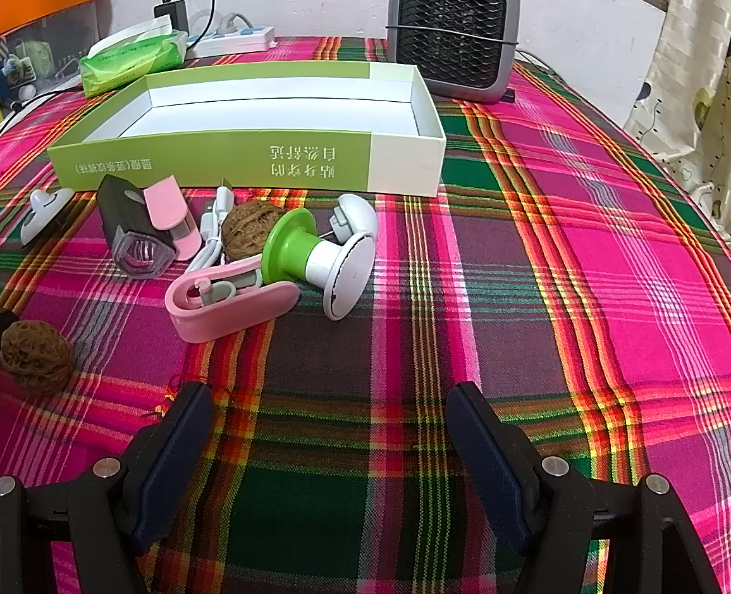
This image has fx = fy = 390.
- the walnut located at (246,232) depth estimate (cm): 14.9
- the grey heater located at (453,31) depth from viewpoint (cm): 26.9
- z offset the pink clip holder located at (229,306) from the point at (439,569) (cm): 3.9
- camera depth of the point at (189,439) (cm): 8.7
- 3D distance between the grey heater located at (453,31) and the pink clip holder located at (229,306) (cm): 29.6
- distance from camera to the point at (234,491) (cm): 9.9
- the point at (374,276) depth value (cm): 16.2
